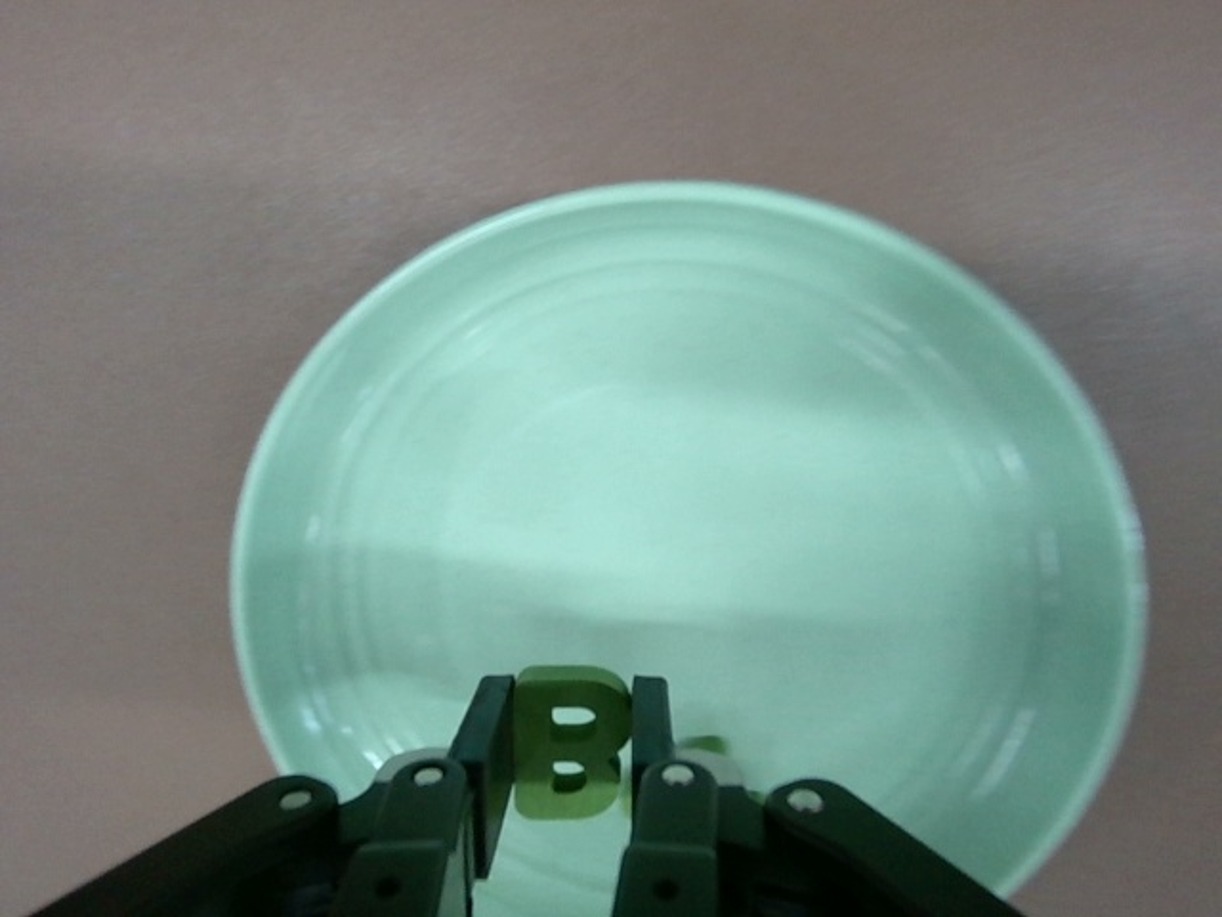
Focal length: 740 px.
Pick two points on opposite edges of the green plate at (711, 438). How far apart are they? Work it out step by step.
Actual span ≈ 18.6 cm
Edge pixels: (259, 449), (1141, 578)
Span in the image = √((1141 − 259)² + (578 − 449)²) = 891 px
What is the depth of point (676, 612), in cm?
18.7
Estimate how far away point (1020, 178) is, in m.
0.16
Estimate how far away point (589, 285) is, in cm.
16.4
